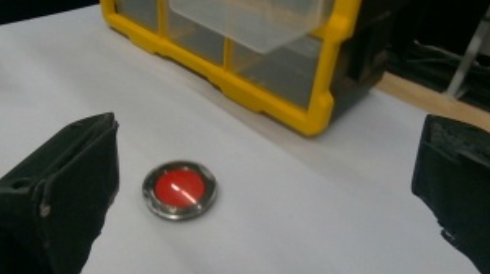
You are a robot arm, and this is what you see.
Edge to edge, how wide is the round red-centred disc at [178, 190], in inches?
1.6
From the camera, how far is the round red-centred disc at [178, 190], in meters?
0.290
